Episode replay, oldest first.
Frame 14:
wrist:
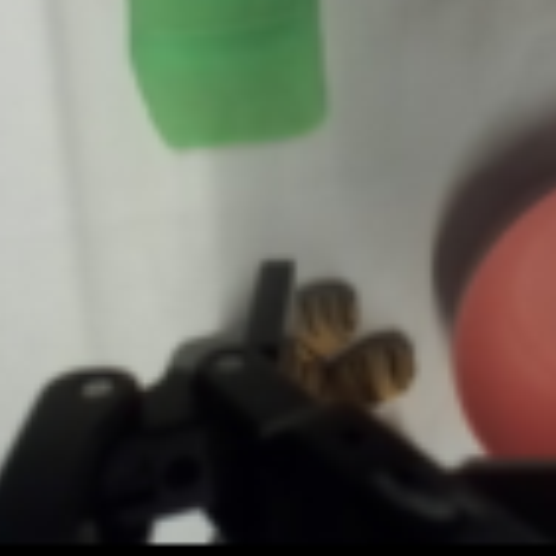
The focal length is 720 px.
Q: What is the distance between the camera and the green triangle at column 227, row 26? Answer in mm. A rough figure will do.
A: 278mm
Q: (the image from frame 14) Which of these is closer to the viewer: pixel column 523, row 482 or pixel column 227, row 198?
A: pixel column 523, row 482
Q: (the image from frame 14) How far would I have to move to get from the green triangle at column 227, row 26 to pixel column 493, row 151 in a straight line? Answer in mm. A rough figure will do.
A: 139mm
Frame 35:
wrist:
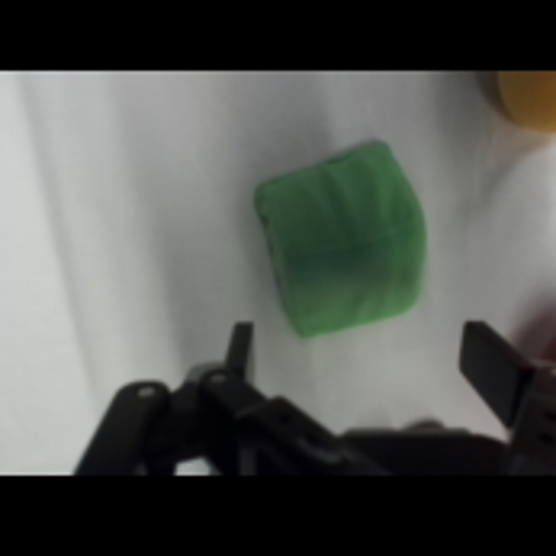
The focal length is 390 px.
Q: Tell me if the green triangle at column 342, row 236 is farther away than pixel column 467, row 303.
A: nope
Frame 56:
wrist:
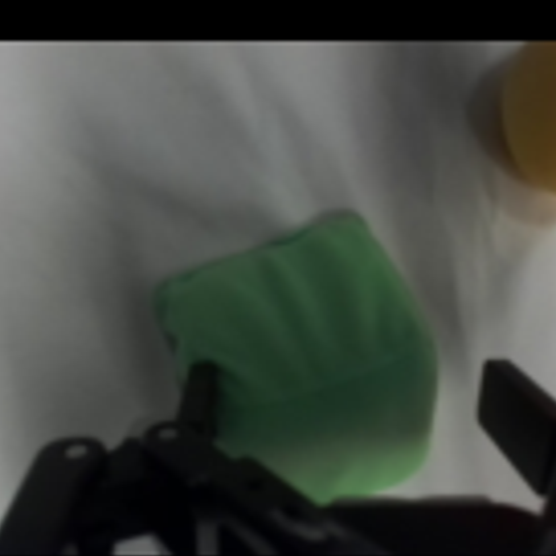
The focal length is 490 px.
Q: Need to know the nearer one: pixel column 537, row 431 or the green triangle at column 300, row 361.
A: pixel column 537, row 431
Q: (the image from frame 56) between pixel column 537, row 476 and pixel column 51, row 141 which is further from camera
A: pixel column 51, row 141
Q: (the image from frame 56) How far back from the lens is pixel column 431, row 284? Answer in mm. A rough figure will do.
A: 188mm
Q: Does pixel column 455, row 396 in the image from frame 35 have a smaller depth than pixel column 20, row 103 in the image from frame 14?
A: yep
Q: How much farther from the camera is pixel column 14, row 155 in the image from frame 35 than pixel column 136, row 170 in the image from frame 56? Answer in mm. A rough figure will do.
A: 54mm
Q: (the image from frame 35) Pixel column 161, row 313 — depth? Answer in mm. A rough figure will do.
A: 238mm
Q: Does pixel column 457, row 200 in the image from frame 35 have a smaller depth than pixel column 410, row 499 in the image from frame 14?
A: nope
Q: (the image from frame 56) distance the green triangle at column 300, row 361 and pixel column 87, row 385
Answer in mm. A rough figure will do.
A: 75mm
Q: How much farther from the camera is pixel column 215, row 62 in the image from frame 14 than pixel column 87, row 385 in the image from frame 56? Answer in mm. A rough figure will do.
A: 117mm
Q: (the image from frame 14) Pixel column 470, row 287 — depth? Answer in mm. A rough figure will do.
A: 296mm
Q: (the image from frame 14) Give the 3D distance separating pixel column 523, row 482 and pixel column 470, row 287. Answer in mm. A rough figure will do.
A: 217mm
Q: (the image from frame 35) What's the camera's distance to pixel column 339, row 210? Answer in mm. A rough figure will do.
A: 198mm
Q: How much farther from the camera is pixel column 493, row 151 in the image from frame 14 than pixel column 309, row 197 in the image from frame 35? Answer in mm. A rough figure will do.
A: 126mm
